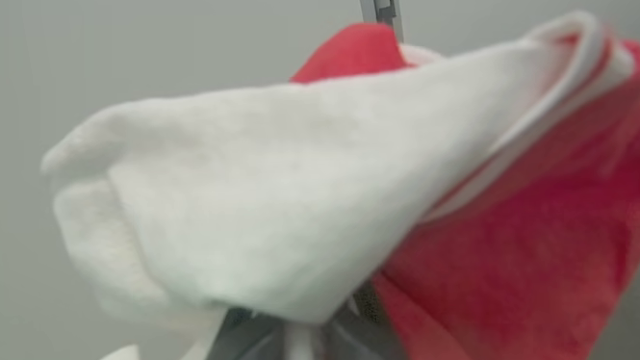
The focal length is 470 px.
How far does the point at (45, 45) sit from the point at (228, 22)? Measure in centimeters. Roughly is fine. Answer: 22
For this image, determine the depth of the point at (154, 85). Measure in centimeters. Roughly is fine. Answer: 58
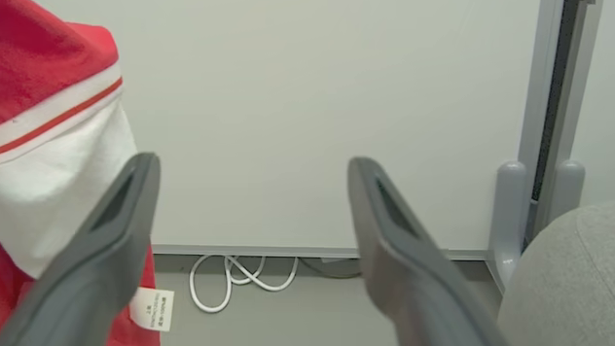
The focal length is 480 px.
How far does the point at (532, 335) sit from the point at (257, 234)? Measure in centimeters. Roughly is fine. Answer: 49
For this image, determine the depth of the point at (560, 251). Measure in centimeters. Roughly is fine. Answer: 43
